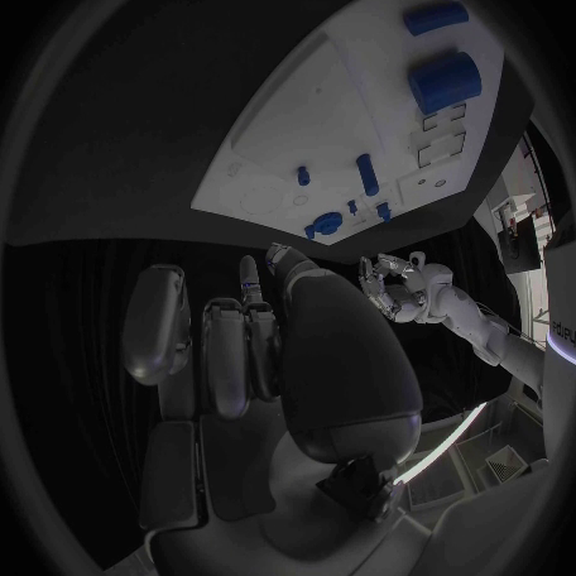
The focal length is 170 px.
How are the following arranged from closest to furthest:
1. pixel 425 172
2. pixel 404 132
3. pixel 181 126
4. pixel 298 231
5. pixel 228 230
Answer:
pixel 181 126 < pixel 404 132 < pixel 425 172 < pixel 228 230 < pixel 298 231

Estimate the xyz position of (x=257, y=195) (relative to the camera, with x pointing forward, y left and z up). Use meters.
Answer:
(0.220, 0.043, 0.103)

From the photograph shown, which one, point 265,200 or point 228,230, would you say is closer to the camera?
point 265,200

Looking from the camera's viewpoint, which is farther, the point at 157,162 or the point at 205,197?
the point at 205,197

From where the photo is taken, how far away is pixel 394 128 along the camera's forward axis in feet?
0.443

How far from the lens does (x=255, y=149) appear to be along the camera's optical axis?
13.4 centimetres

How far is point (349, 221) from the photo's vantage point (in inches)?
14.19

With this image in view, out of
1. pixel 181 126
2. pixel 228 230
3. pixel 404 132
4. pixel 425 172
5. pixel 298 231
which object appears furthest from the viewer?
pixel 298 231

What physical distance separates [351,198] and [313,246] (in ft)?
0.748

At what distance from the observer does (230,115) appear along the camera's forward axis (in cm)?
11.6

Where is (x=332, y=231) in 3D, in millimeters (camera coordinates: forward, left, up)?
(347, -95, 96)

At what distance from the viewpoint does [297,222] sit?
0.324m

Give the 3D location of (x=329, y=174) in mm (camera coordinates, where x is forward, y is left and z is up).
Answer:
(186, -50, 110)

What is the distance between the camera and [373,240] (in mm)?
532

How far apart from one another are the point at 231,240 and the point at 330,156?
0.251m

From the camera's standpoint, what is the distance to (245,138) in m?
0.120

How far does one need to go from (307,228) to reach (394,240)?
43.6 centimetres

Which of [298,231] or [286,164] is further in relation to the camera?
[298,231]

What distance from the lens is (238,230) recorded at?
12.26 inches

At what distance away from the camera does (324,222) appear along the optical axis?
12.51 inches

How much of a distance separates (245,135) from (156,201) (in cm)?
15.0

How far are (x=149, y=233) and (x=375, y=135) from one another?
0.337 m

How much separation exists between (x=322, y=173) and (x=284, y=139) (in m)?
0.068
